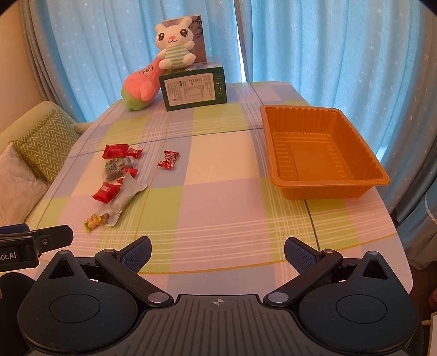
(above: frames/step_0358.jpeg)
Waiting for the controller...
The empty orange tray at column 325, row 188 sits 11.4in from the camera.
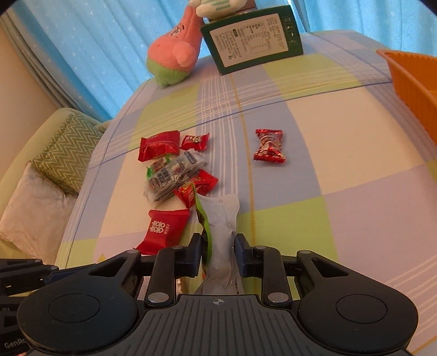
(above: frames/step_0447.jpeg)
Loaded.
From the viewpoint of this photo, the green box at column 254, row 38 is 13.5in away.
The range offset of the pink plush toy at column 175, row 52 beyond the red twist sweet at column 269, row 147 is 7.5in.
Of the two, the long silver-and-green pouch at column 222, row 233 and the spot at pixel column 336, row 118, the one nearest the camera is the long silver-and-green pouch at column 222, row 233.
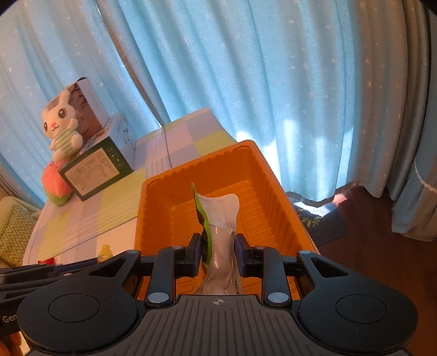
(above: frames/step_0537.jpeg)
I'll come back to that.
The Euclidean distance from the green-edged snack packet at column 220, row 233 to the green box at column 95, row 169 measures 19.9in.
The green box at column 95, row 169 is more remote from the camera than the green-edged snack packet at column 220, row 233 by 14.4in.
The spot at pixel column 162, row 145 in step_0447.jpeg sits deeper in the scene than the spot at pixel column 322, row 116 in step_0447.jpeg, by 2.0in.
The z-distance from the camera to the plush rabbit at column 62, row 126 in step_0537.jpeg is 16.8in.
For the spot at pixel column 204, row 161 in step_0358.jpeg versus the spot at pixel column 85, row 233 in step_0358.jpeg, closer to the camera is the spot at pixel column 85, row 233 in step_0358.jpeg.
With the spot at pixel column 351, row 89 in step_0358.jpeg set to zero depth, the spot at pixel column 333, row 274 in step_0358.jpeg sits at -25.5in.
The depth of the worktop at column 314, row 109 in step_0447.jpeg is 9.8in.
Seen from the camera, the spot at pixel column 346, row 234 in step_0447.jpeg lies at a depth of 5.9in.
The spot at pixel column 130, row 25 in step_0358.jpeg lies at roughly 27.3in from the camera.
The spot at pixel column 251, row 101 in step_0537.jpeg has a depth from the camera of 28.4in.
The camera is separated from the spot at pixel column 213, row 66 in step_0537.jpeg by 25.0in.
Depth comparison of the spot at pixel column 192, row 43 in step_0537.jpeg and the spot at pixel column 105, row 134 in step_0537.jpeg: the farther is the spot at pixel column 192, row 43 in step_0537.jpeg.
